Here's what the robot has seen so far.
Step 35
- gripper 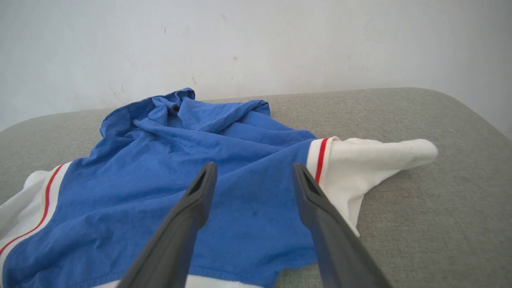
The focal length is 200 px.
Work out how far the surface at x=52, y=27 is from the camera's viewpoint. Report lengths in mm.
476 mm.
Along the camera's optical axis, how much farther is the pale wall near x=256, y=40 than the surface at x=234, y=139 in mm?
205 mm.
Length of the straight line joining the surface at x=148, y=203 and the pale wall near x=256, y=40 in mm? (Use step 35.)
401 mm.
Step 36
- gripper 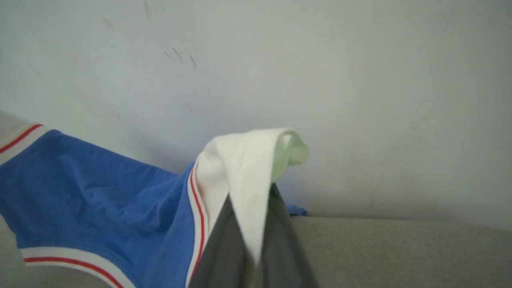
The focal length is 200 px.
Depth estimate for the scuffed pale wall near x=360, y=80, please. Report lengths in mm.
206 mm.
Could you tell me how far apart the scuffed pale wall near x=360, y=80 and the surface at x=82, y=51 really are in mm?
348 mm.
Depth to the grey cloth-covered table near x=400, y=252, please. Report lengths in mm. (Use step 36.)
211 mm.
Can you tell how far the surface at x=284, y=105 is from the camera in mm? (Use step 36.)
243 mm.
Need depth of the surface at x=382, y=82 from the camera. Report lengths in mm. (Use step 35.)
468 mm.
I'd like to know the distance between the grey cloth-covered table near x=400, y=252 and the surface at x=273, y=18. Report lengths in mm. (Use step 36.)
281 mm.
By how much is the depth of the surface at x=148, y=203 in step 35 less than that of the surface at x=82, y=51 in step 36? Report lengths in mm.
67 mm.
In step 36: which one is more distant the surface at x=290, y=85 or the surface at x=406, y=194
The surface at x=406, y=194.
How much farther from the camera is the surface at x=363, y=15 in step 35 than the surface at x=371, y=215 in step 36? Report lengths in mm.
54 mm.
